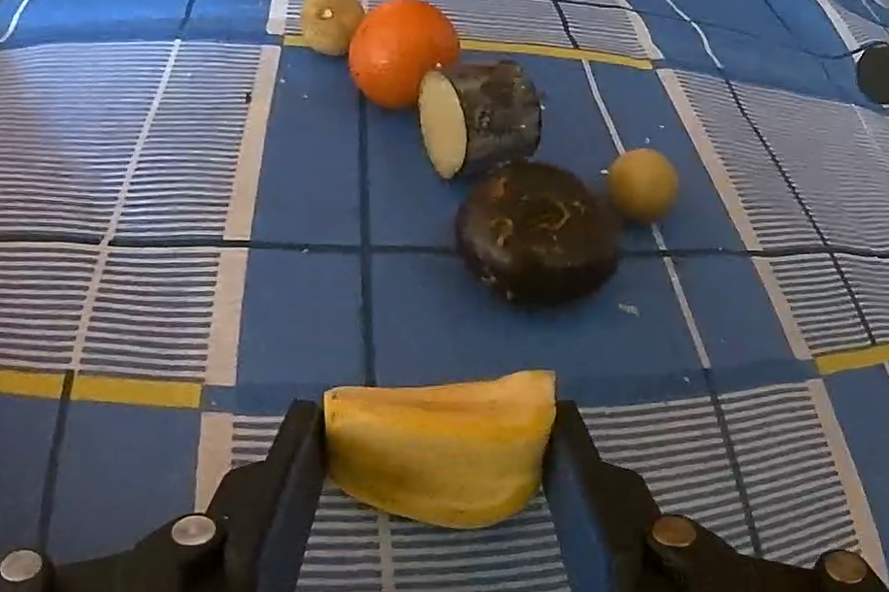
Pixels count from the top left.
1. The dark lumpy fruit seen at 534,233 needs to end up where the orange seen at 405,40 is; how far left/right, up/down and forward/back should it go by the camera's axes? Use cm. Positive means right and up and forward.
-3.5, 6.6, 3.6
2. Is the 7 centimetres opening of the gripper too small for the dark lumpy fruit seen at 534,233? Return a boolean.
false
